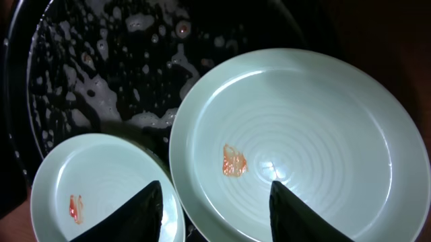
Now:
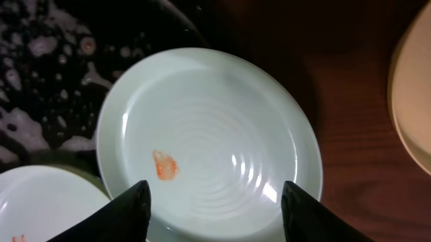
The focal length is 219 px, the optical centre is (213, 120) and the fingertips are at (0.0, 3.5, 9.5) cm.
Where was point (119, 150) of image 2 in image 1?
[190, 141]
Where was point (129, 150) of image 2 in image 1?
[199, 142]
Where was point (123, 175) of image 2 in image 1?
[189, 166]
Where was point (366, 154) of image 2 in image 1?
out of view
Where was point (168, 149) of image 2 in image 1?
[241, 147]
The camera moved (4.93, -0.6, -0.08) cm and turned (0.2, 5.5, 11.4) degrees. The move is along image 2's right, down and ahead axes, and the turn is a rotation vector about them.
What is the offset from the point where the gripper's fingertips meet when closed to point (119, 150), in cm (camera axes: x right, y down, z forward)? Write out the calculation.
Same point in image 1: (190, 141)
Lens distortion: small
With the camera's turn undone = (190, 141) rotated by (-0.2, -5.5, -11.4) degrees = (173, 148)
Shift in x = 173 - 119 = 54 px
Pixels from centre = 173 - 213 = -40 px
Depth = (focal length * move right - pixels from centre * move ahead) / shift = (219 * 4.93 - (-40) * (-0.08)) / 54 = (1079.67 - 3.2) / 54 = 1076.47 / 54 = 19.9 cm
Right of the camera = (x - centre x) * depth / focal length = (119 - 213) * 19.9 / 219 = -8.5 cm
Down from the camera = (y - centre y) * depth / focal length = (150 - 120) * 19.9 / 219 = 2.7 cm
Offset = (right, down, depth) - fingertips = (-8.5, 2.7, 19.9) - (0.0, 3.5, 9.5) = (-8.5, -0.8, 10.4) cm
Between the fingers? no
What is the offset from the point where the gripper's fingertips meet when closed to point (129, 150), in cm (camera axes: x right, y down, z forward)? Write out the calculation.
Same point in image 1: (199, 142)
Lens distortion: small
With the camera's turn undone = (199, 142) rotated by (-0.2, -5.5, -11.4) degrees = (183, 147)
Shift in x = 183 - 129 = 54 px
Pixels from centre = 183 - 213 = -30 px
Depth = (focal length * move right - pixels from centre * move ahead) / shift = (219 * 4.93 - (-30) * (-0.08)) / 54 = (1079.67 - 2.4) / 54 = 1077.27 / 54 = 19.9 cm
Right of the camera = (x - centre x) * depth / focal length = (129 - 213) * 19.9 / 219 = -7.6 cm
Down from the camera = (y - centre y) * depth / focal length = (150 - 120) * 19.9 / 219 = 2.7 cm
Offset = (right, down, depth) - fingertips = (-7.6, 2.7, 19.9) - (0.0, 3.5, 9.5) = (-7.6, -0.8, 10.4) cm
Between the fingers? no
